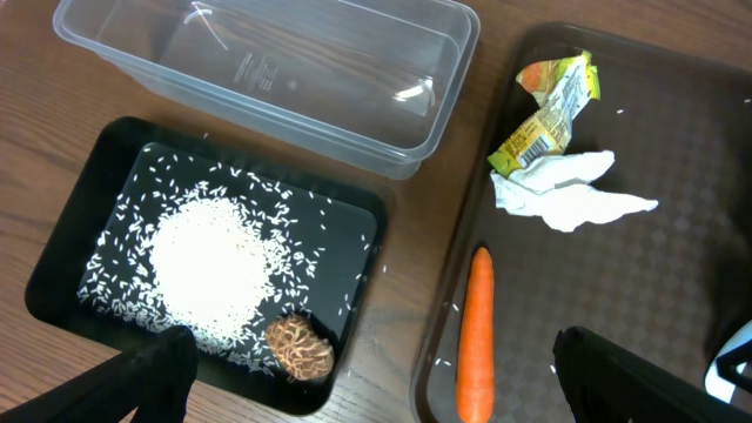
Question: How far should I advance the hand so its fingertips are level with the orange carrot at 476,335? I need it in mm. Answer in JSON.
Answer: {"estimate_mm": 168}

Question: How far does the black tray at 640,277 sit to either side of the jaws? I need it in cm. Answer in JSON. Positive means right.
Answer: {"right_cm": 23.5}

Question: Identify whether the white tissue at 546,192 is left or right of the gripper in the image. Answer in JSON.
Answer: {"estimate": "right"}

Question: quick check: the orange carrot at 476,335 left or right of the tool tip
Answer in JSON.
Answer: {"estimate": "right"}

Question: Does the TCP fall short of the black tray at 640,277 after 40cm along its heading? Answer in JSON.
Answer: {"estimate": false}

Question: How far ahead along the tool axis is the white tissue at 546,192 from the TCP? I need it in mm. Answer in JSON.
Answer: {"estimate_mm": 230}

